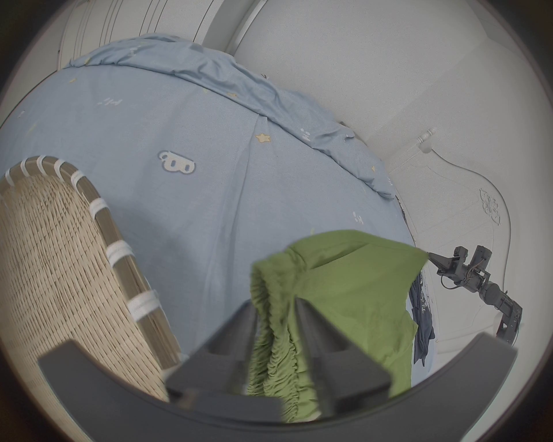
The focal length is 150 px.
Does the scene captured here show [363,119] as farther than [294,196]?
Yes

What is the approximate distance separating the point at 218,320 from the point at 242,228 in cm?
10.1

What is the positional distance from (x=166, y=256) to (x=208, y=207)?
70mm

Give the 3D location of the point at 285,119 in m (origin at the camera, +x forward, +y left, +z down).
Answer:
(0.368, -0.026, -0.285)

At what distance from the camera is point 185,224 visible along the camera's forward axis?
0.454 ft

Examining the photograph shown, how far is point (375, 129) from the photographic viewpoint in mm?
1246

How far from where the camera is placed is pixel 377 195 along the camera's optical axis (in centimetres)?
61.3

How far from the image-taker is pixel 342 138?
1.592 feet

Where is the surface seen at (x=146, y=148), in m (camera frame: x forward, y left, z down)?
(0.143, 0.169, -0.094)

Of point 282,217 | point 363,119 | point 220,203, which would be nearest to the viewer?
point 220,203

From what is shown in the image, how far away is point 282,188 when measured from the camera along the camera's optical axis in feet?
0.809

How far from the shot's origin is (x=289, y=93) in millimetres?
436

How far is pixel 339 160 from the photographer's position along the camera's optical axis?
46.7cm

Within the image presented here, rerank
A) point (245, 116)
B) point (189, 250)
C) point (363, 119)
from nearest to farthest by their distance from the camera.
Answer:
point (189, 250)
point (245, 116)
point (363, 119)

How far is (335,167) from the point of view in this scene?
1.457 ft

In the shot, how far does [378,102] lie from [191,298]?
1.829 metres

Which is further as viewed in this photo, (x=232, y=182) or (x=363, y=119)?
(x=363, y=119)

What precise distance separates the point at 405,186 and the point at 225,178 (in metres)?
1.233

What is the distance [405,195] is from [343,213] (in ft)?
3.131

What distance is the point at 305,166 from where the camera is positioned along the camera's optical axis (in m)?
0.331

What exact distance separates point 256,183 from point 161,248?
153 mm

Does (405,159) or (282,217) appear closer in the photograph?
(282,217)

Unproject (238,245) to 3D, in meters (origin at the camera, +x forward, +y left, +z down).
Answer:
(0.161, 0.042, 0.026)
